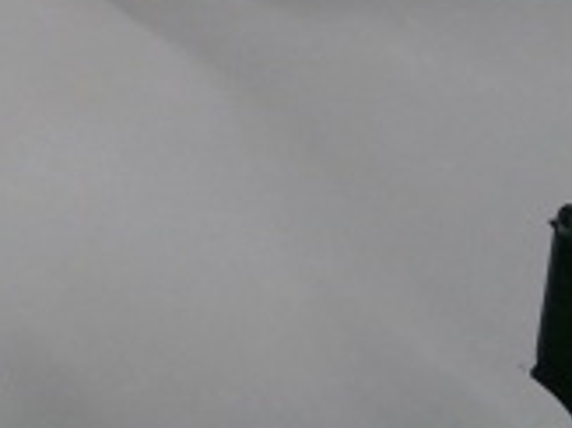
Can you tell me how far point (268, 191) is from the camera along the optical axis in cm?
19.3

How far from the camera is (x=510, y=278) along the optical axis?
7.72 inches

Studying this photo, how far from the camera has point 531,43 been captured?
0.896 ft

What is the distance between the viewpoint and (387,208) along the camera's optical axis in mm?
200

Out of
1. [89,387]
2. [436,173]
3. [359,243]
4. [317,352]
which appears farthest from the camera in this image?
[436,173]

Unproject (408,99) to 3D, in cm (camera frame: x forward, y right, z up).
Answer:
(23.4, 3.6, 3.4)

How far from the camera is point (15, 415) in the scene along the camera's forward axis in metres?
0.137

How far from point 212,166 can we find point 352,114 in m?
0.050

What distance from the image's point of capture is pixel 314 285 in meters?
0.177

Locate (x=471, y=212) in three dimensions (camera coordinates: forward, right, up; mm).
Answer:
(208, 48, 1)

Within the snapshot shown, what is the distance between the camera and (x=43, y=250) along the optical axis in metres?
0.162

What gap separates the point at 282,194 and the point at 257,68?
0.050m

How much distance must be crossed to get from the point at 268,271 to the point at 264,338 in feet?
0.059

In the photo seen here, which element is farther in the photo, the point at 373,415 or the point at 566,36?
the point at 566,36

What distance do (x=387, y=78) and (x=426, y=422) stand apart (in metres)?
0.114

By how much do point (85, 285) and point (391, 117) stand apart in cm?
10.7

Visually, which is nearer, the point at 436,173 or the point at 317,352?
the point at 317,352

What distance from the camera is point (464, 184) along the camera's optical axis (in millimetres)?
215

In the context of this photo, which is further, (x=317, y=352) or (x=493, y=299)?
(x=493, y=299)

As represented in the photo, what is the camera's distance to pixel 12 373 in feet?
0.466

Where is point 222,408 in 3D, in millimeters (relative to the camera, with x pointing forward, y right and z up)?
(150, -13, -38)

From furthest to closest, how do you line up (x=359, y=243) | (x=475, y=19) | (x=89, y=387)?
(x=475, y=19) → (x=359, y=243) → (x=89, y=387)

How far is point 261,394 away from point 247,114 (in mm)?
84
